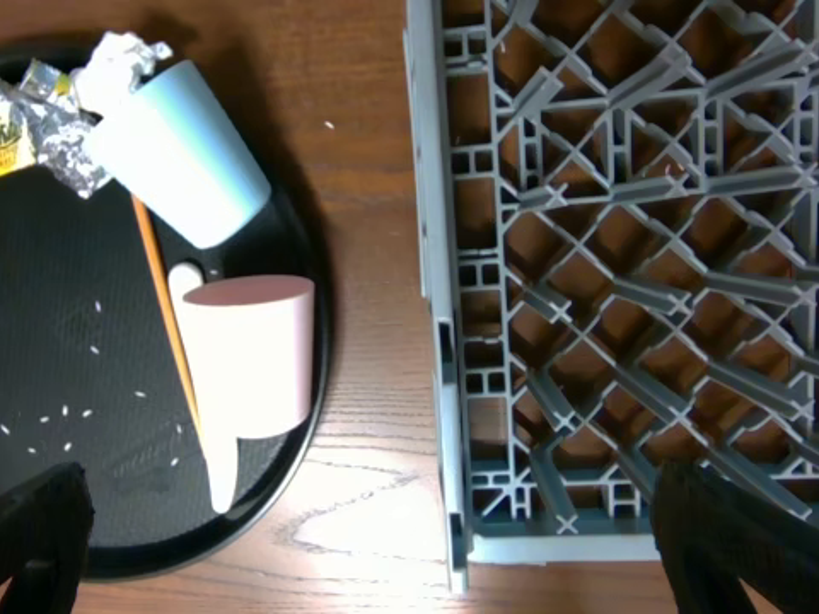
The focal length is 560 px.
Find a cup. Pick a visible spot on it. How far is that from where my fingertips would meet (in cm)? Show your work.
Where the fingertips would meet: pixel (369, 507), depth ≈ 9.5 cm
Cup: pixel (168, 145), depth ≈ 28.7 cm
Ahead = object depth - fingertip depth = 28.7 - 9.5 = 19.2 cm
Right of the fingertips ≈ -10.5 cm
Down from the fingertips ≈ -11.7 cm
Distance = √(ahead² + right² + down²) = √(19.2² + (-10.5)² + (-11.7)²) = 24.8 cm
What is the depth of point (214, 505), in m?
0.386
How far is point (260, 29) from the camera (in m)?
0.342
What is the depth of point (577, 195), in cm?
32.7
